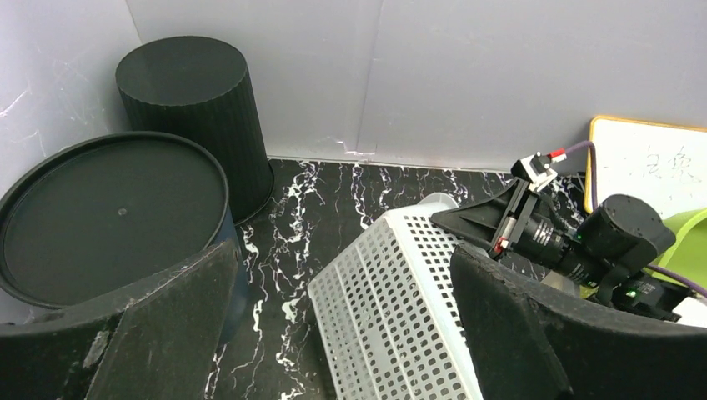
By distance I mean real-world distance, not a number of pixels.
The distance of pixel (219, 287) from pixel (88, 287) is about 0.296 metres.
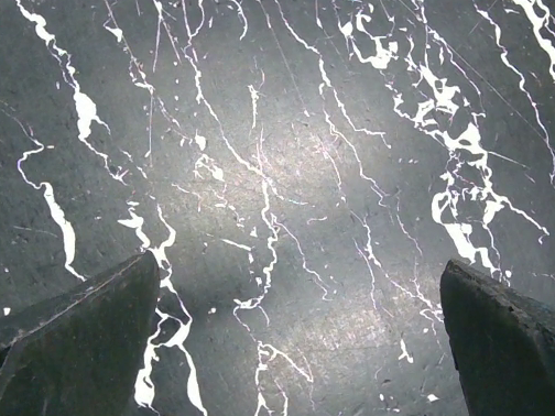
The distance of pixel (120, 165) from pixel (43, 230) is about 0.056 metres.
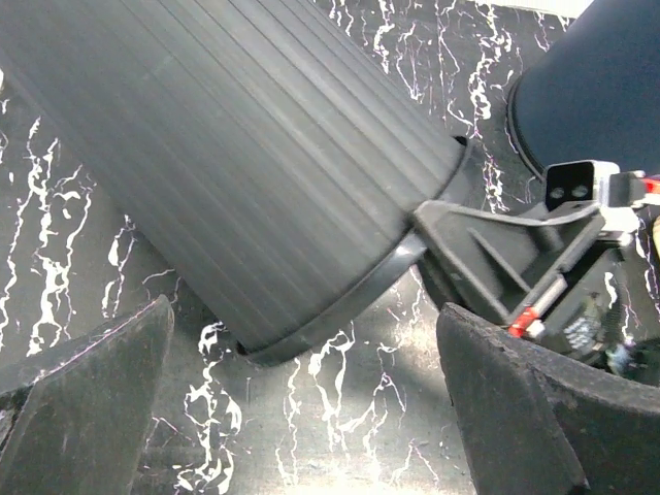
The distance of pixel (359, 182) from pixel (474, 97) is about 0.415 metres.
